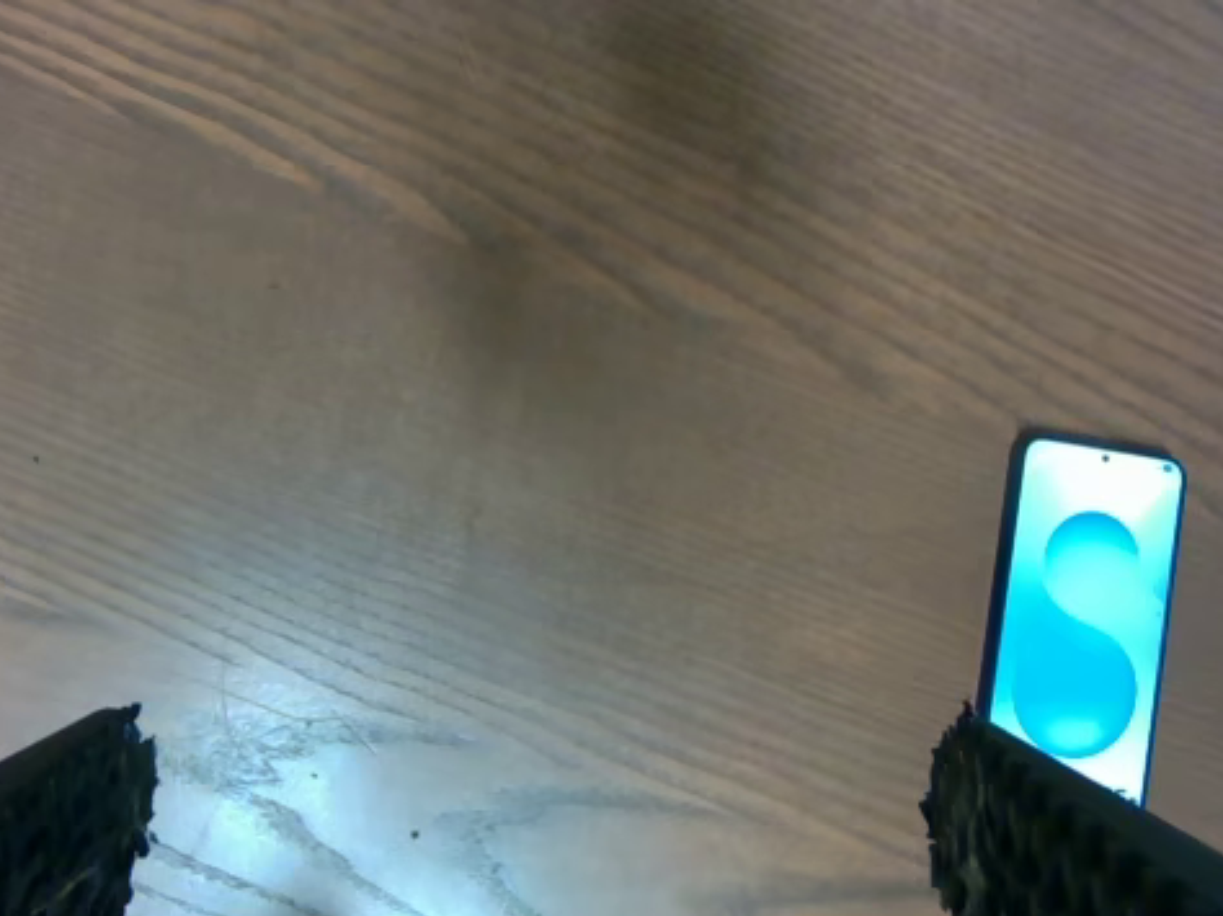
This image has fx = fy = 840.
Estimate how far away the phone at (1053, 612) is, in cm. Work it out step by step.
True span ≈ 7.5 cm
Edges: (993, 604), (1166, 627)
Apparent span = √((1166 - 993)² + (627 - 604)²) = 175 px
Depth = focal length × true span / apparent span = 840 × 7.5 / 175 = 36.0 cm
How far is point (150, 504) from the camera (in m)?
0.311
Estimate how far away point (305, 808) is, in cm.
31.4
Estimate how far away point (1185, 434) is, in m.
0.360
